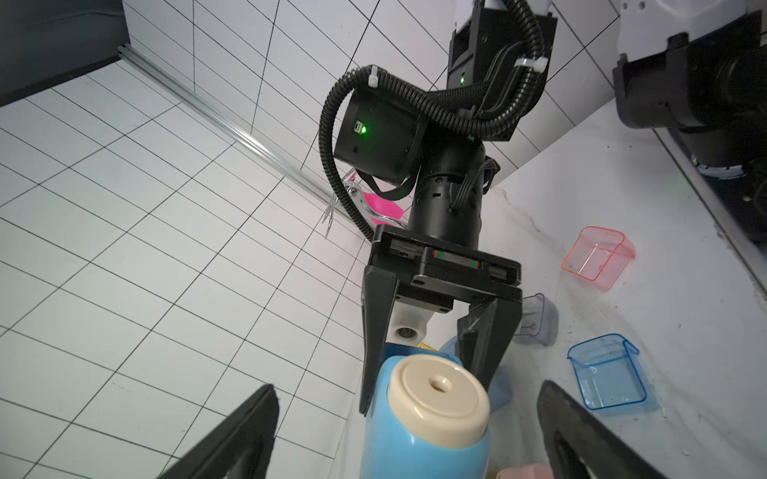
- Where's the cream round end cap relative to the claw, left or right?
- right
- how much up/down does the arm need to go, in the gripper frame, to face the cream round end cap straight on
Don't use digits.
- down one centimetre
